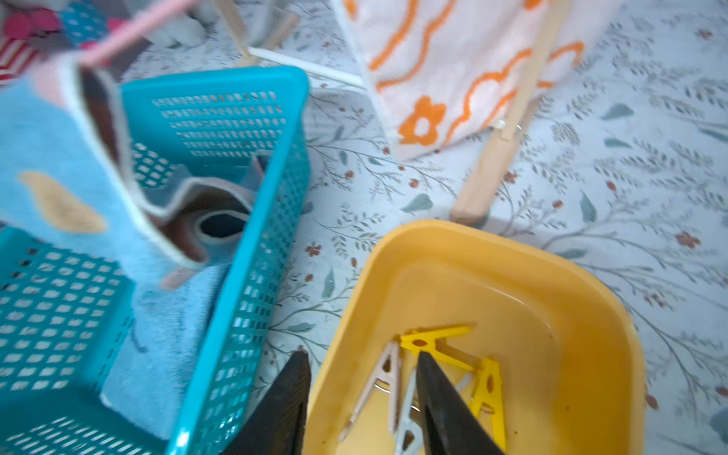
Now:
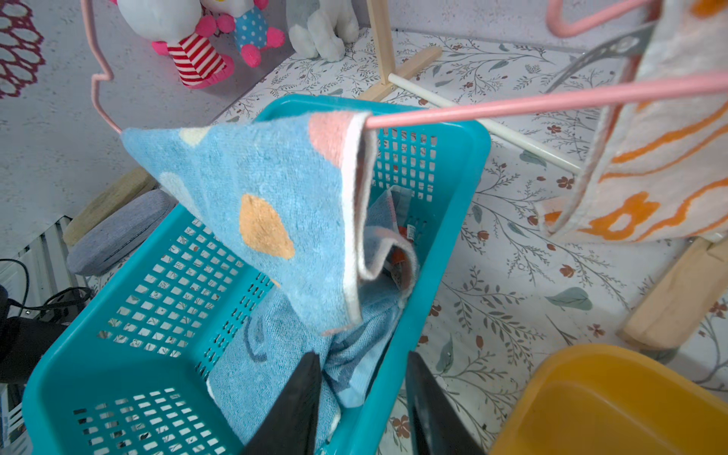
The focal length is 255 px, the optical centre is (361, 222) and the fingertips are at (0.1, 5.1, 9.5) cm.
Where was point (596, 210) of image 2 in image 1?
[394, 119]
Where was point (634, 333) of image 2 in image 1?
[456, 213]
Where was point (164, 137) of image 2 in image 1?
out of view
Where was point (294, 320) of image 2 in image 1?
[169, 299]
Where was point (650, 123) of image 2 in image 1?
[372, 29]
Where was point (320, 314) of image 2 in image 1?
[143, 267]
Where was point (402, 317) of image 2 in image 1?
[240, 248]
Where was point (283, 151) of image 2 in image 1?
[27, 112]
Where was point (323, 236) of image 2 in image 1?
[107, 188]
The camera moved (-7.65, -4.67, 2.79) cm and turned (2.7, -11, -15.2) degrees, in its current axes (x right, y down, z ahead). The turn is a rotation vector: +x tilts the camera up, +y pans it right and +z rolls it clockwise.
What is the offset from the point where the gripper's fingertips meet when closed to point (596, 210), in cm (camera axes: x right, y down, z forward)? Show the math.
Match in image 1: (394, 119)
Lens distortion: small
Without the rotation = (394, 119) rotated by (-2.7, 11, 15.2) degrees = (470, 147)
Parallax in x = 470 - 596 = -126 px
Pixels from centre = 470 - 361 = 109 px
Depth = (focal length × move right - pixels from centre × move ahead) / parallax = (255 × (-7.65) - 109 × 2.79) / (-126) = (-1950.75 - 304.11) / (-126) = -2254.86 / (-126) = 17.9 cm
Right of the camera = (x - centre x) × depth / focal length = (596 - 361) × 17.9 / 255 = 16.5 cm
Down from the camera = (y - centre y) × depth / focal length = (210 - 222) × 17.9 / 255 = -0.8 cm
From the fingertips = (right, down, depth) - fingertips = (16.5, -0.8, 17.9) - (0.1, 5.1, 9.5) = (16.4, -5.9, 8.4) cm
Between the fingers? no
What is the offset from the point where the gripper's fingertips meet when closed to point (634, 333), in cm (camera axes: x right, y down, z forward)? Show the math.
Match in image 1: (456, 213)
Lens distortion: small
Without the rotation = (456, 213) rotated by (-2.7, 11, 15.2) degrees = (514, 259)
Parallax in x = 514 - 634 = -120 px
Pixels from centre = 514 - 361 = 153 px
Depth = (focal length × move right - pixels from centre × move ahead) / parallax = (255 × (-7.65) - 153 × 2.79) / (-120) = (-1950.75 - 426.87) / (-120) = -2377.62 / (-120) = 19.8 cm
Right of the camera ≈ 21.3 cm
Down from the camera ≈ 8.1 cm
From the fingertips = (right, down, depth) - fingertips = (21.3, 8.1, 19.8) - (0.1, 5.1, 9.5) = (21.2, 3.0, 10.3) cm
Between the fingers? no
